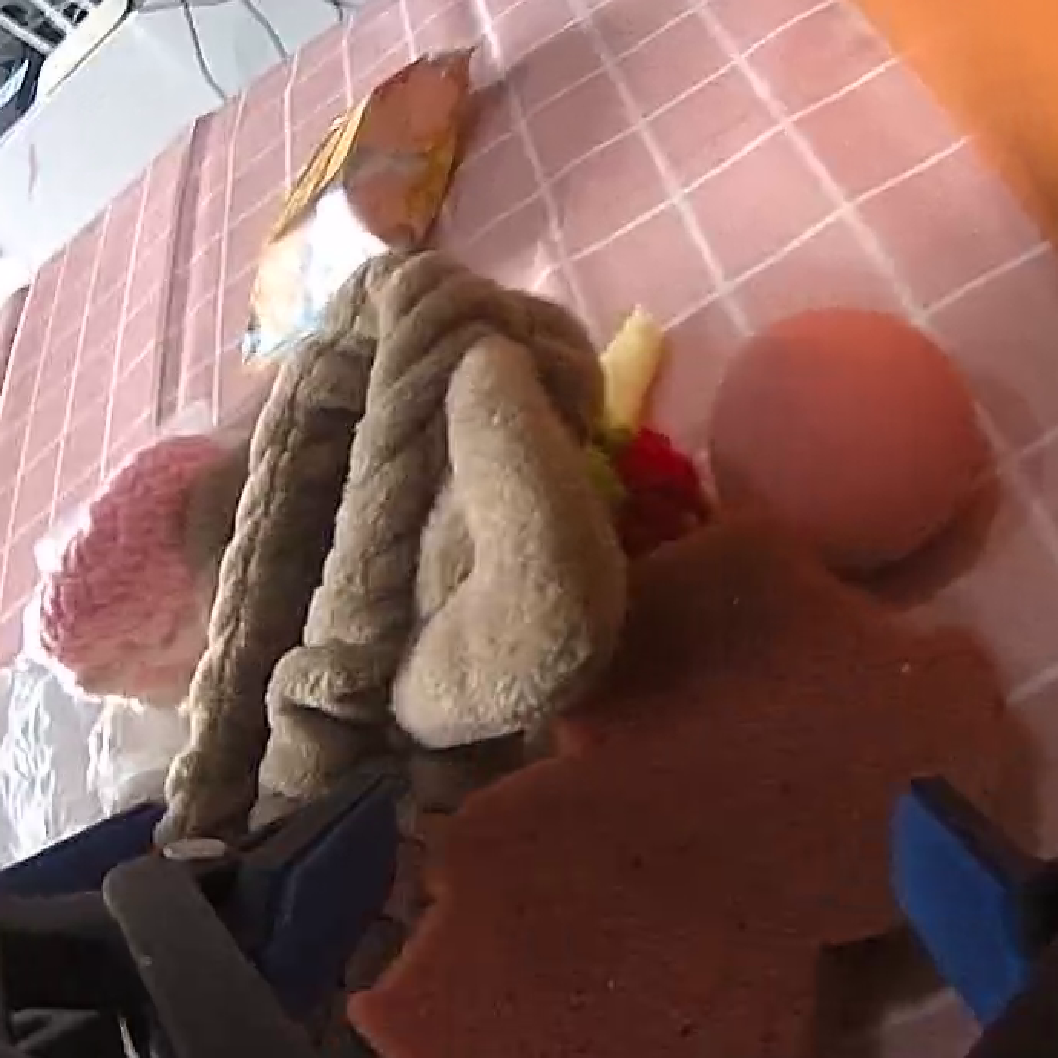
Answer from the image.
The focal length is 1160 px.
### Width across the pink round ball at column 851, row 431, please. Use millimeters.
63 millimeters

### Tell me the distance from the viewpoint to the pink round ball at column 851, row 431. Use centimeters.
22.4 centimeters

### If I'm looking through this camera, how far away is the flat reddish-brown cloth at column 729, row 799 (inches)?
8.0 inches

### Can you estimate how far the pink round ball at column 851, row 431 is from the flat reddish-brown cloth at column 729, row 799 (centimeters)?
7.5 centimeters

